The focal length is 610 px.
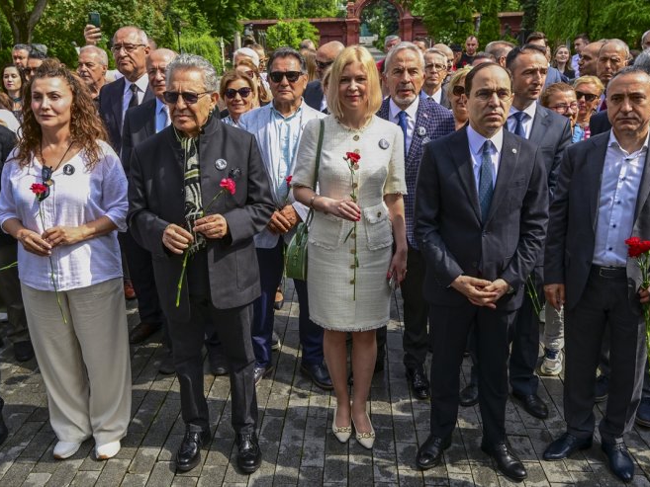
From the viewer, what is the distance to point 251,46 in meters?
11.2

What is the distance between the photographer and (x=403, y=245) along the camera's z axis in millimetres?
4039

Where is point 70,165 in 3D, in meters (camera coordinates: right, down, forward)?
(-1.56, -0.48, 3.76)

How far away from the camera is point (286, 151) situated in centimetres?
490

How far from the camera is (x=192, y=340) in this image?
390 cm

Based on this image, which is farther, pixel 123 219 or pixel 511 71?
pixel 511 71

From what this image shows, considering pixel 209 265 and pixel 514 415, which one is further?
pixel 514 415

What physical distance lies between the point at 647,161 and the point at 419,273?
181 cm

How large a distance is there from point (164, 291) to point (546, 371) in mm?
3292

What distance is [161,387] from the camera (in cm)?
500

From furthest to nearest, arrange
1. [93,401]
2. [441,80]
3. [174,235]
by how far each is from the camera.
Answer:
[441,80], [93,401], [174,235]

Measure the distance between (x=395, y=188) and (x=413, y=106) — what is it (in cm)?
99

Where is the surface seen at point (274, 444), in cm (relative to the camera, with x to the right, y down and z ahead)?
(-35, 138, 421)

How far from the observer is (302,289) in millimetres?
4992

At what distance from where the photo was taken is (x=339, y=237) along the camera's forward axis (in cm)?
397

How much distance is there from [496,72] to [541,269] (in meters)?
1.58

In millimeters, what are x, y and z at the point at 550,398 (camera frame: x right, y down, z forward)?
(1777, 1224, 4815)

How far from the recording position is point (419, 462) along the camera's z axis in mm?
3910

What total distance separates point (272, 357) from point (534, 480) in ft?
8.24

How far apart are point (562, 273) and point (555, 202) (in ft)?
1.50

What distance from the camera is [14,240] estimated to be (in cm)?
552

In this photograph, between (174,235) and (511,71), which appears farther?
(511,71)

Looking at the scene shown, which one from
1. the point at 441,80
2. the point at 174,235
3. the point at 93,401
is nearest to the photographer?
the point at 174,235
